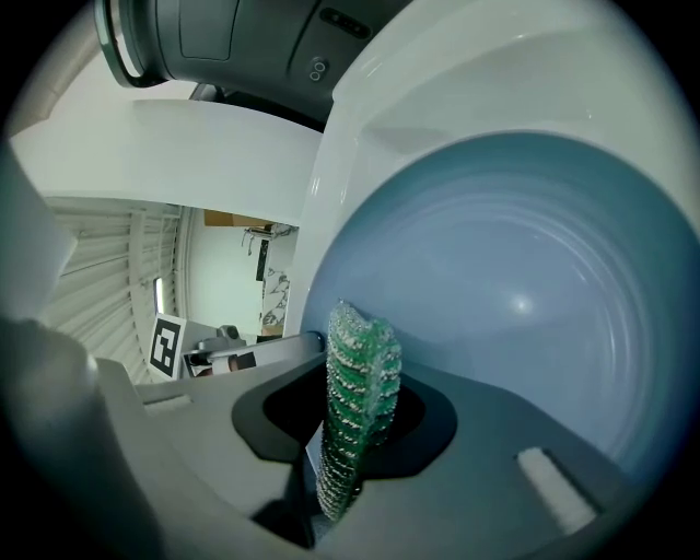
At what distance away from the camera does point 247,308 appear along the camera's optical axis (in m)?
3.086

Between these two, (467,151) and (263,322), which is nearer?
(467,151)

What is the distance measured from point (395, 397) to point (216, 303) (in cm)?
392.5

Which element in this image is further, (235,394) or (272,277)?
(272,277)

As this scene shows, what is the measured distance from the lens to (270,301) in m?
0.669

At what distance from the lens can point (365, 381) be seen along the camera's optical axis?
0.068 meters

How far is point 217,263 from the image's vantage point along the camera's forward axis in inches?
105.80

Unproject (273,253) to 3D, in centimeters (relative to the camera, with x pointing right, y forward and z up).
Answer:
(-30.9, 63.2, 8.4)

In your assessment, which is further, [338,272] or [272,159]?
[272,159]

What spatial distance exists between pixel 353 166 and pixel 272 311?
691 millimetres

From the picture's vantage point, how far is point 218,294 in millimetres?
2798

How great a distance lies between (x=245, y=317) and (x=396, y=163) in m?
3.866

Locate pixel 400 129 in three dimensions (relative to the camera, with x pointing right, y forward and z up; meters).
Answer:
(0.049, 0.126, 0.140)

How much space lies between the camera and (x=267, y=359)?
0.123 m

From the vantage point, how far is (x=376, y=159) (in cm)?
15.3

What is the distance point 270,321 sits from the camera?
687 millimetres

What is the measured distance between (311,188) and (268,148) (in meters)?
0.257

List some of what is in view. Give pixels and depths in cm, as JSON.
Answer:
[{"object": "folded scrubber", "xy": [358, 399], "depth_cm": 6.7}]
